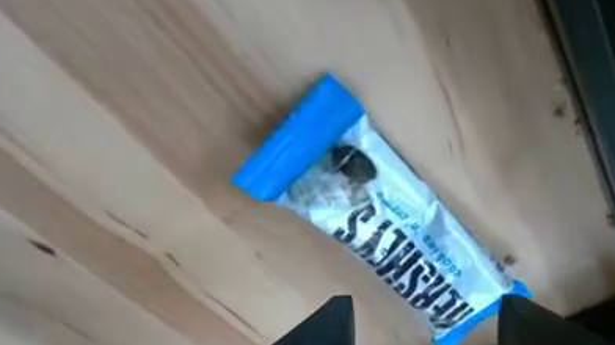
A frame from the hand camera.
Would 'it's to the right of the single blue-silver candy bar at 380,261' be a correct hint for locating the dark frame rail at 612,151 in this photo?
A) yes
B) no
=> A
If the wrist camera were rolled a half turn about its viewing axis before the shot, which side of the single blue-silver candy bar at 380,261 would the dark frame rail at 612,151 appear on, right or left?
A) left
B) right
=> A
